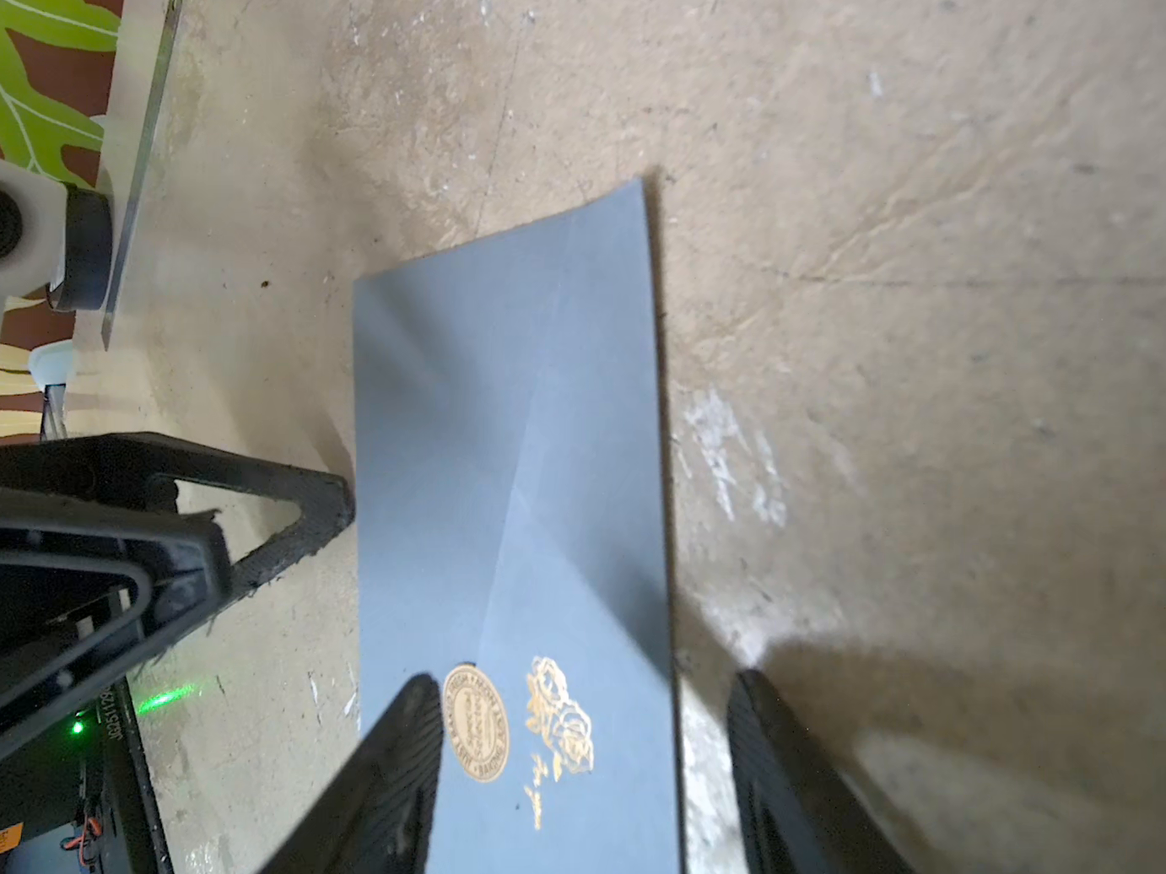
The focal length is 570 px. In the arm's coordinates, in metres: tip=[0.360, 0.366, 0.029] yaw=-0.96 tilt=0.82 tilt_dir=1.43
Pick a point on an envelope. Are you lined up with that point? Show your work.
Envelope: pixel (510, 469)
Spot straight below the gripper: (646, 667)
Error right in the image: about -0.038 m
Error up in the image: about 0.034 m
Image right, in the arm's axes = (cos(yaw), sin(yaw)) = (cos(-0.96), sin(-0.96)) = (0.574, -0.819)
Image up, in the arm's axes = (-sin(yaw), cos(yaw)) = (0.819, 0.574)
Move = error right * image right + error up * image up = -0.038 * (0.574, -0.819) + 0.034 * (0.819, 0.574) = (0.006, 0.051) m
New position = tip + move = (0.360, 0.366) + (0.006, 0.051) = (0.366, 0.417) m
Length of the move = sqrt(0.006^2 + 0.051^2) = 0.051 m
Lined up (within 0.02 m)? 0.051 >= 0.02, so no
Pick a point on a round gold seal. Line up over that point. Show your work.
Round gold seal: pixel (476, 714)
Spot straight below the gripper: (646, 667)
Error right in the image: about -0.050 m
Error up in the image: about -0.024 m
Image right, in the arm's axes = (cos(yaw), sin(yaw)) = (cos(-0.96), sin(-0.96)) = (0.574, -0.819)
Image up, in the arm's axes = (-sin(yaw), cos(yaw)) = (0.819, 0.574)
Move = error right * image right + error up * image up = -0.050 * (0.574, -0.819) + (-0.024) * (0.819, 0.574) = (-0.048, 0.027) m
New position = tip + move = (0.360, 0.366) + (-0.048, 0.027) = (0.312, 0.393) m
Length of the move = sqrt((-0.048)^2 + 0.027^2) = 0.055 m
Lined up before moving (within 0.02 m)? 0.055 >= 0.02, so no
